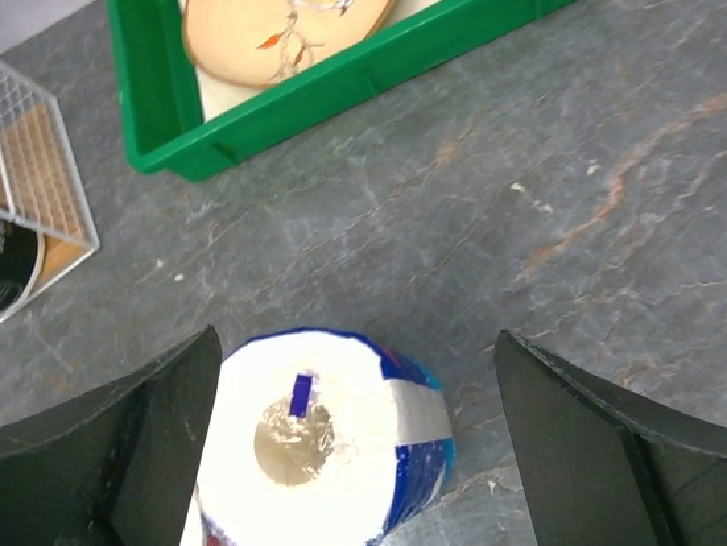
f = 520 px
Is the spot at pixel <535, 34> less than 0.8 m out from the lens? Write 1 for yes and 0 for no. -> 1
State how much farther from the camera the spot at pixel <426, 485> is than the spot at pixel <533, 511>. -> Around 0.129 m.
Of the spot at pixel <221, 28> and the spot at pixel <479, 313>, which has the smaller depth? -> The spot at pixel <479, 313>.
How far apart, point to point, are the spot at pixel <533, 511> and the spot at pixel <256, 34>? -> Around 0.413 m.
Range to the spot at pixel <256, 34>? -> Around 0.421 m.
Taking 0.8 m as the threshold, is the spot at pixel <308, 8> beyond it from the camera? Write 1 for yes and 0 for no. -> 0
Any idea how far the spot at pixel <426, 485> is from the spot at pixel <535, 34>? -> Around 0.310 m.
